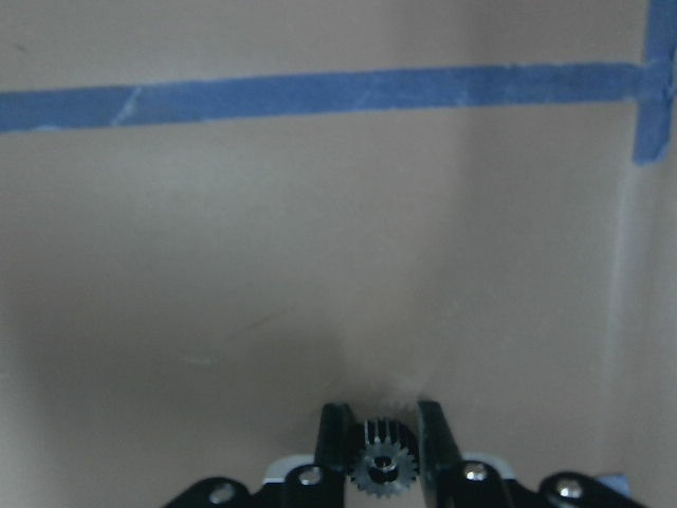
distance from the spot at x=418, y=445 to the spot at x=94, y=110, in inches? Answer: 5 inches
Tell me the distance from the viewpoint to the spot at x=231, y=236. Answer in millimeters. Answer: 138 millimeters
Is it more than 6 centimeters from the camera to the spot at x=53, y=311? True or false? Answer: True
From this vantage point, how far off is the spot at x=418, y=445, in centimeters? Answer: 15 centimeters
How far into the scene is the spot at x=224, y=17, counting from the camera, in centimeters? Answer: 12 centimeters
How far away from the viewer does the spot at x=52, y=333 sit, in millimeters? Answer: 144 millimeters
